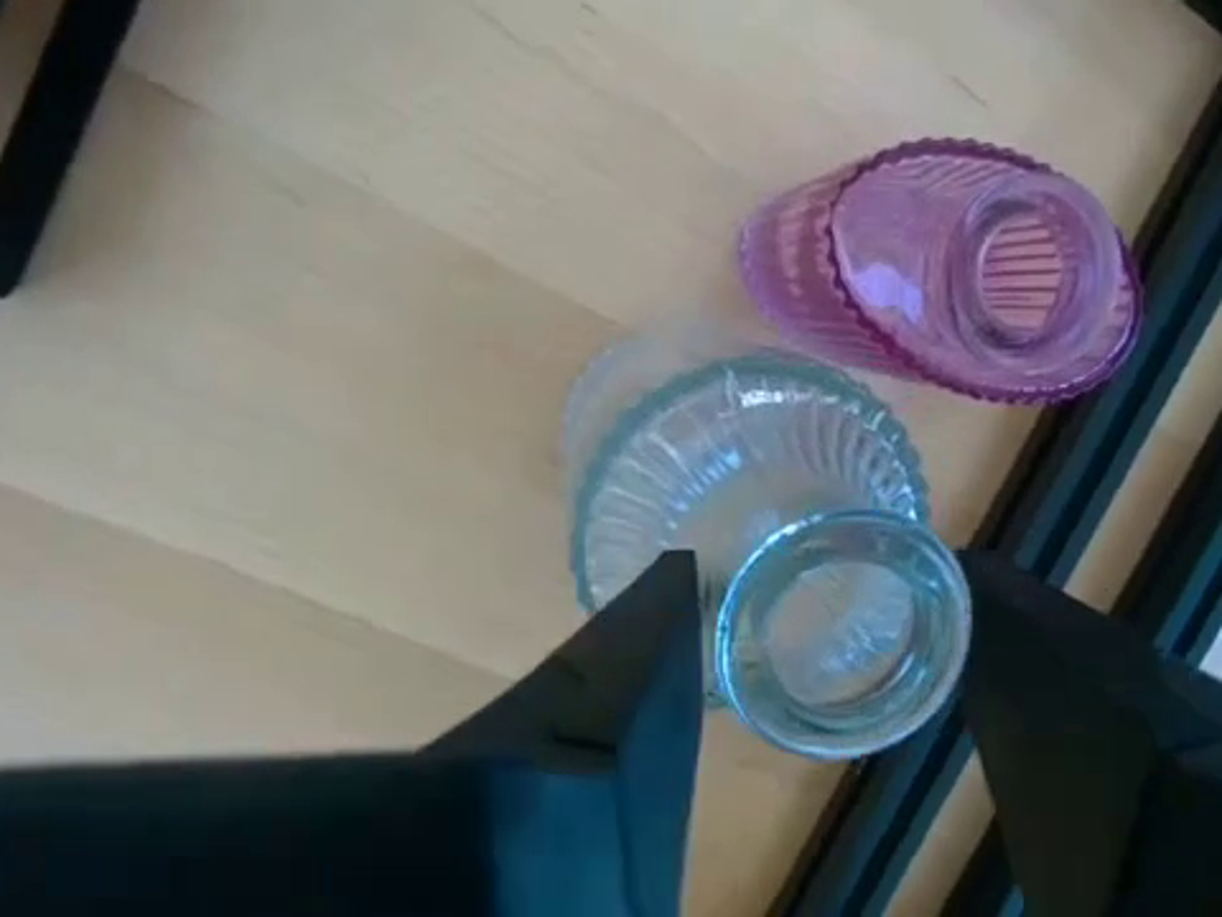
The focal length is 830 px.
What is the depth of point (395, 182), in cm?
18.6
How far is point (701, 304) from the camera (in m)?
0.205
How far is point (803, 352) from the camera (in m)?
0.216
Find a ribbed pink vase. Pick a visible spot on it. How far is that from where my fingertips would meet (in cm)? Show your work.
Where the fingertips would meet: at (816, 601), depth ≈ 10.9 cm
Ribbed pink vase: at (938, 266), depth ≈ 14.1 cm
Forward = object depth − fingertip depth = 14.1 − 10.9 = 3.2 cm
Right of the fingertips ≈ 2.4 cm
Down from the fingertips ≈ -5.1 cm
Distance = √(forward² + right² + down²) = √(3.2² + 2.4² + (-5.1)²) = 6.5 cm
